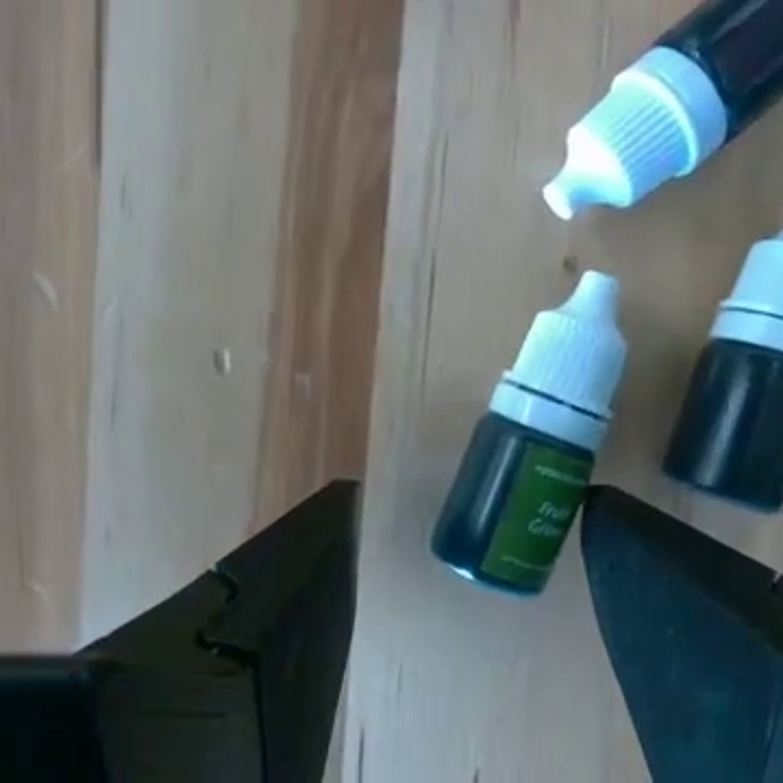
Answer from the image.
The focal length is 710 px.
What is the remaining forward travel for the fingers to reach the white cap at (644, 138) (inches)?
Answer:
0.3 in
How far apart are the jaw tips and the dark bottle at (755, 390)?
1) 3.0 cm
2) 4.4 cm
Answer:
2
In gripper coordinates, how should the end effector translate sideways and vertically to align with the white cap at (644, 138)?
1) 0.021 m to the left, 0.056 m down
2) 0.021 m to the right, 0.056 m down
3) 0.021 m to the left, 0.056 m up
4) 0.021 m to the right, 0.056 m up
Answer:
4
